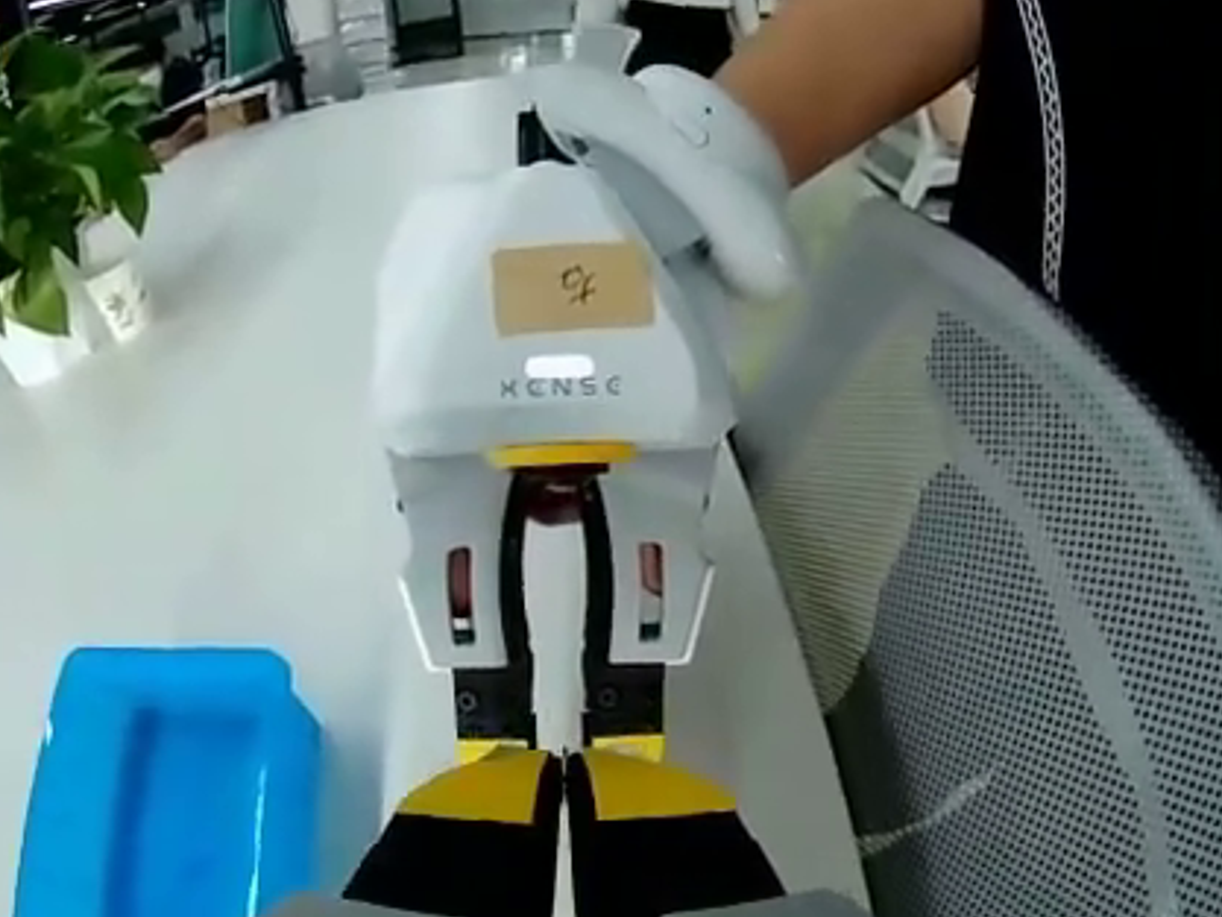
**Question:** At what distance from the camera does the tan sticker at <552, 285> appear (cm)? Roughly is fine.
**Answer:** ~10 centimeters.

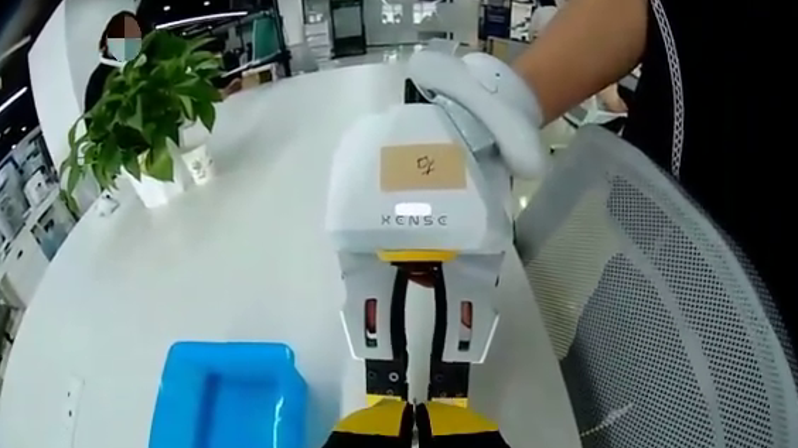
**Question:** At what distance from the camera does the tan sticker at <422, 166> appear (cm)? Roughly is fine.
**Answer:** ~9 centimeters.

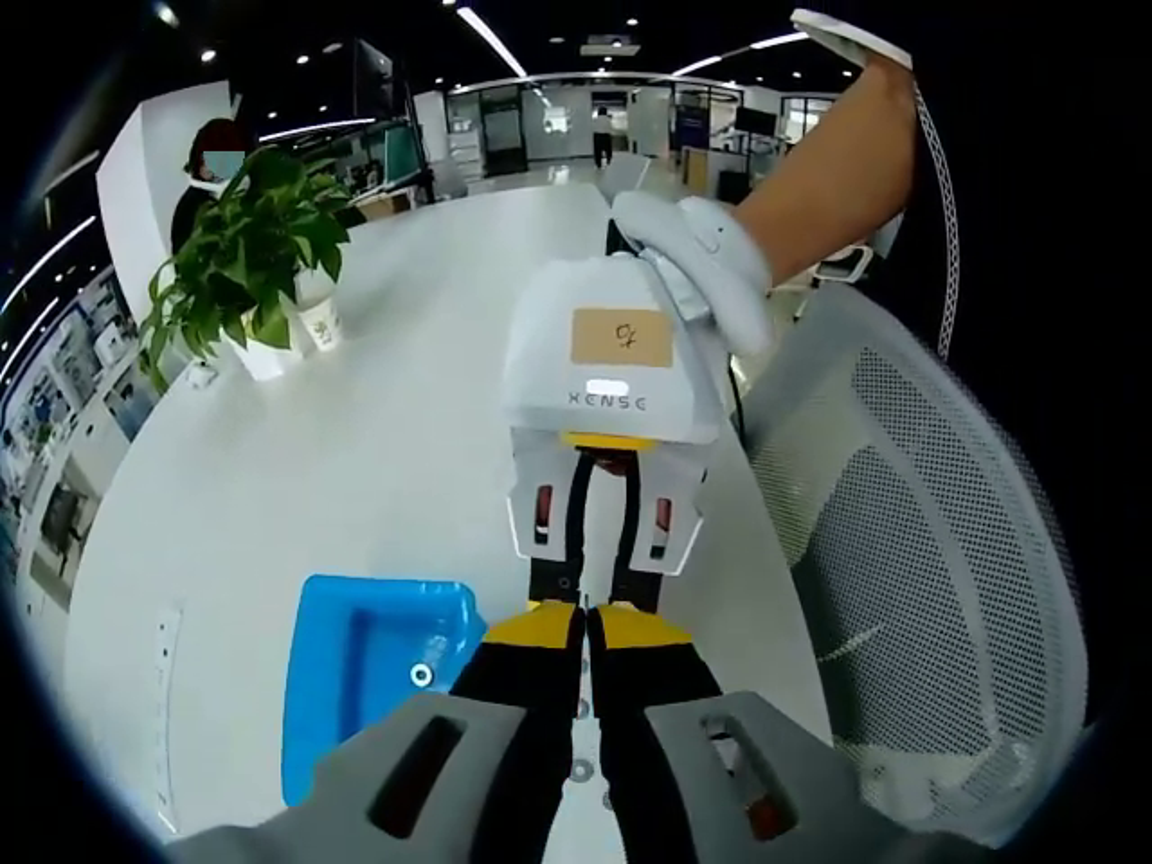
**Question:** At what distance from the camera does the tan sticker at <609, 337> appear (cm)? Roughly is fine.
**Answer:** ~9 centimeters.

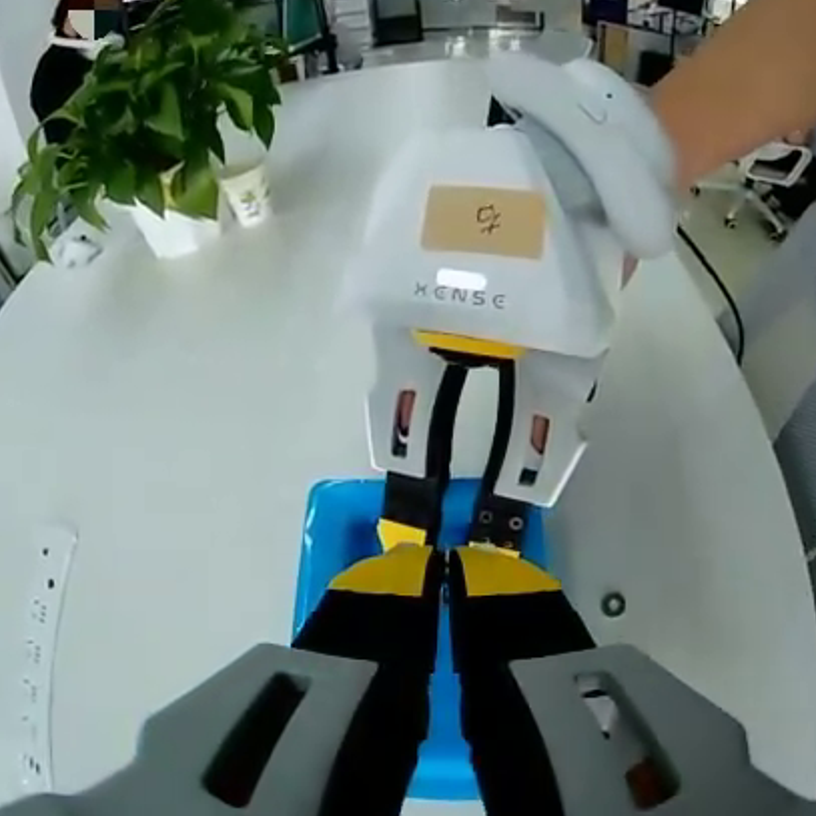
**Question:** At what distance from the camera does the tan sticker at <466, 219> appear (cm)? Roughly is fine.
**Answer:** ~9 centimeters.

